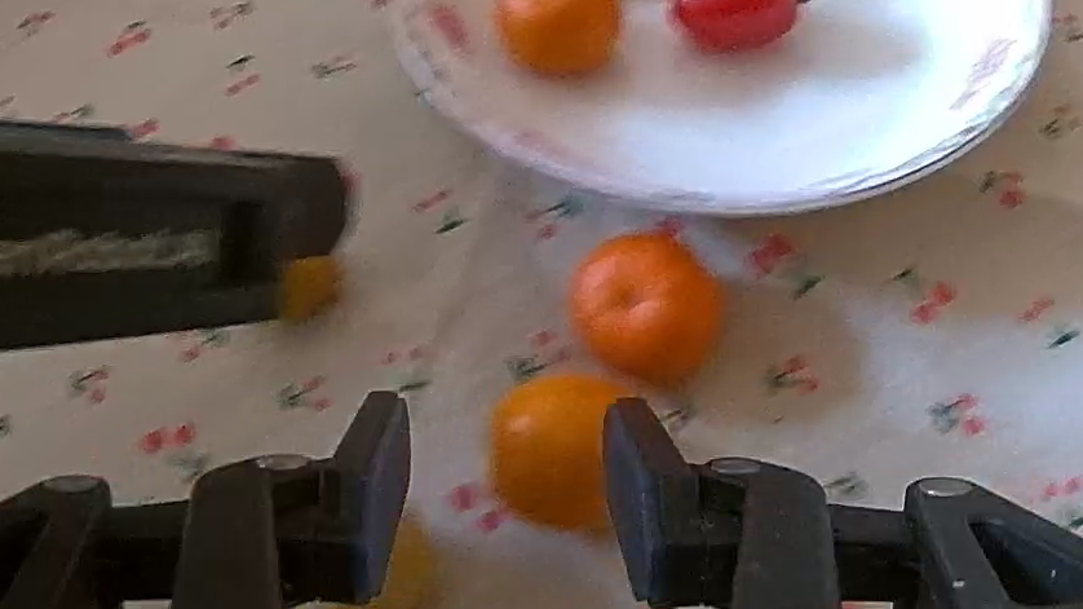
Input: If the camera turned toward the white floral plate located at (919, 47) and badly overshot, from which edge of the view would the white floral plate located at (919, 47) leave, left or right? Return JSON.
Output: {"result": "left"}
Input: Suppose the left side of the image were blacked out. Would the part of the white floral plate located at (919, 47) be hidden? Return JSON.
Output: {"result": "no"}
